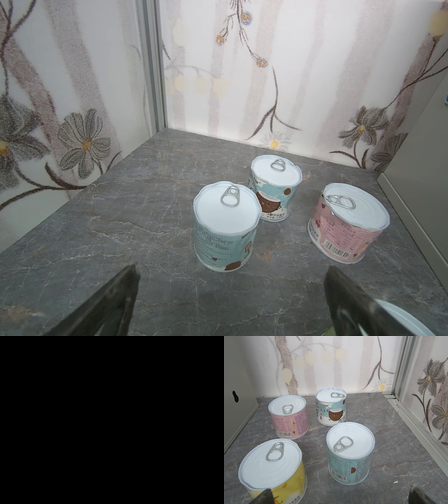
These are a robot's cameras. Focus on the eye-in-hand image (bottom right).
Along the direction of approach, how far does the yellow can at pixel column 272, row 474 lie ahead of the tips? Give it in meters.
0.059 meters.
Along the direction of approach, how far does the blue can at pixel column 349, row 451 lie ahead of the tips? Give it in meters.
0.093 meters.
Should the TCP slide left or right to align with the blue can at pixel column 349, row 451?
Right.
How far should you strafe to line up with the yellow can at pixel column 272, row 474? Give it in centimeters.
Left by 8.3 centimeters.
